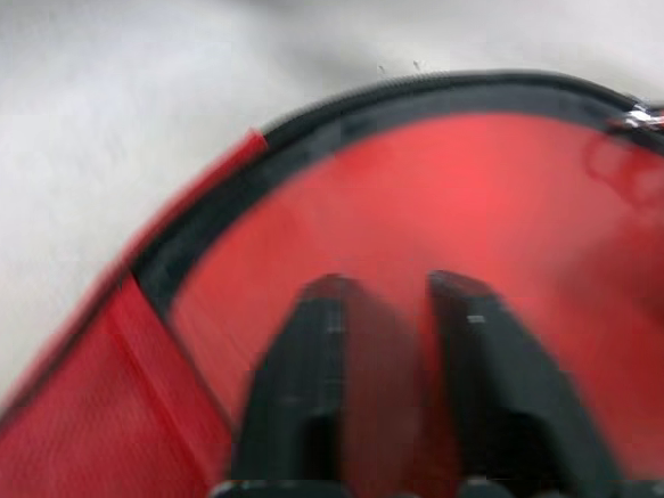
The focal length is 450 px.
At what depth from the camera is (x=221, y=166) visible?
0.374ft

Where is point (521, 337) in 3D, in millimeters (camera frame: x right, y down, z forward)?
(30, 14, 71)

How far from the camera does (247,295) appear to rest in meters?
0.10

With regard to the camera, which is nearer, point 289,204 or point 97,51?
point 289,204

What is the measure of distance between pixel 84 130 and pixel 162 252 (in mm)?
62

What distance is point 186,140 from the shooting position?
134 millimetres

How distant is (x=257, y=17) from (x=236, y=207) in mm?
97

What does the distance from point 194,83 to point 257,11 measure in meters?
0.05

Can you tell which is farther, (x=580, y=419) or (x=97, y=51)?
(x=97, y=51)

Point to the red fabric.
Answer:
(466,186)

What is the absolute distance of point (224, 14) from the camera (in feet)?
0.55

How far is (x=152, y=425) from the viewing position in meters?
0.09

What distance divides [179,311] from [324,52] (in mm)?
110

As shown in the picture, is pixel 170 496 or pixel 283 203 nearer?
pixel 170 496

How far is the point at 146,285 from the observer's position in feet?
0.32

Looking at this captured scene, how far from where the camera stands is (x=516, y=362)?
6.7cm

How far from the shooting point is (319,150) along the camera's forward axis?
4.78 inches

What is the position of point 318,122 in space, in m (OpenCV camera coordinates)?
(-0.004, -0.035, 0.124)
